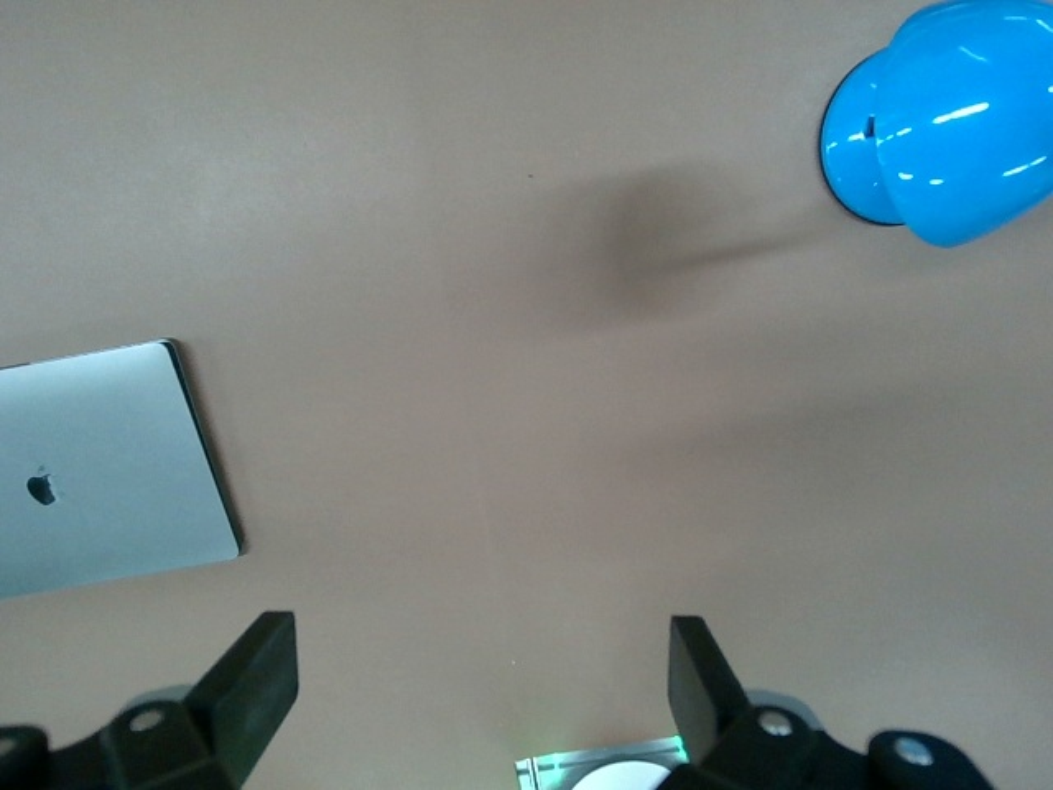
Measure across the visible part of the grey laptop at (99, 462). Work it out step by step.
Physical span: about 21.2 cm
Opposite edges: (81, 356), (120, 576)
Apparent span = sqrt((120 - 81)^2 + (576 - 356)^2) = 223 px
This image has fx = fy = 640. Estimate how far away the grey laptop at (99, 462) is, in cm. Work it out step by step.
Distance from the camera = focal length * physical span / apparent span = 640 * 21.2 / 223 = 60.8 cm
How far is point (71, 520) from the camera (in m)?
0.583
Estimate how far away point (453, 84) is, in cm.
50.9
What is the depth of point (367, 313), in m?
0.552
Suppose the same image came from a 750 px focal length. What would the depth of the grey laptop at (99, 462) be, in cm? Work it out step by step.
Distance from the camera = focal length * physical span / apparent span = 750 * 21.2 / 223 = 71.3 cm
